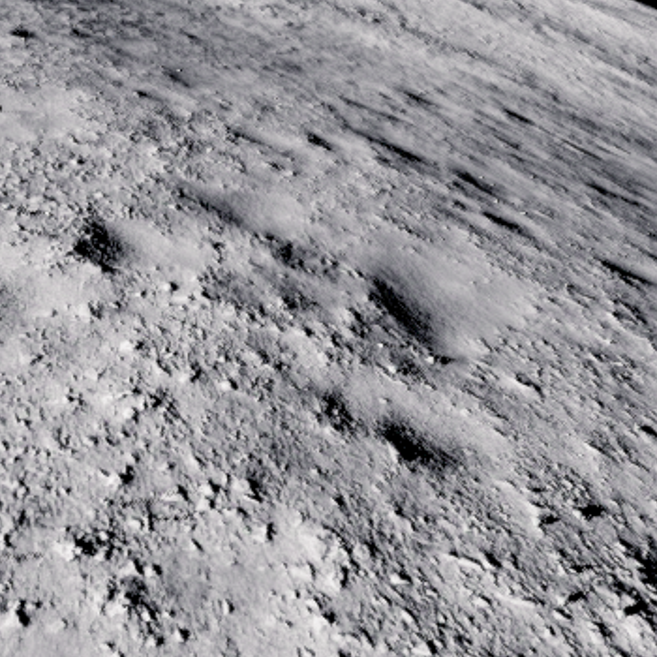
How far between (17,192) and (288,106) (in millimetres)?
5150

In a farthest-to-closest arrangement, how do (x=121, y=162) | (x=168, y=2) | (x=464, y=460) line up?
(x=168, y=2), (x=121, y=162), (x=464, y=460)

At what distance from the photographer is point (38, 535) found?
197 cm

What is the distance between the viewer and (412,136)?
916 centimetres

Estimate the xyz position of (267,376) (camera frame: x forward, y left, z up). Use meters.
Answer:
(3.05, 0.31, -0.26)

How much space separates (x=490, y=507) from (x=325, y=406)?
2.98 ft

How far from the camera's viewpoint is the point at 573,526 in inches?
104

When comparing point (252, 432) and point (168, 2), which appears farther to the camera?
point (168, 2)

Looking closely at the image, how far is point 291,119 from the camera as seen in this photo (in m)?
7.98

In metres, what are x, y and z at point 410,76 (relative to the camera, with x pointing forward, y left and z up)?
(15.46, -1.97, 6.01)

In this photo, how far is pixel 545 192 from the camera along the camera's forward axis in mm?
8263

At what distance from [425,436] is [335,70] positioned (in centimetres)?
1165

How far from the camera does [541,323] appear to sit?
4380 mm

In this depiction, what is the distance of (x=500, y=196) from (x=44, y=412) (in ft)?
20.1

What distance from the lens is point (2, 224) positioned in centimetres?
375

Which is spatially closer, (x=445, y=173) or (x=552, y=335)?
(x=552, y=335)

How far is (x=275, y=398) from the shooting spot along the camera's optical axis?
2.90 m

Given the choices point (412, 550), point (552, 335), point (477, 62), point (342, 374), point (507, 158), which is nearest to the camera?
point (412, 550)

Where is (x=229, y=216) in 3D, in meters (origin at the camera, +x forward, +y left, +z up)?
(4.65, 0.75, 0.82)

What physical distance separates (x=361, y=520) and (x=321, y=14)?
21.3m

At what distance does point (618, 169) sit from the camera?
12091 millimetres

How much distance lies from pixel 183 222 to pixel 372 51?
14690mm
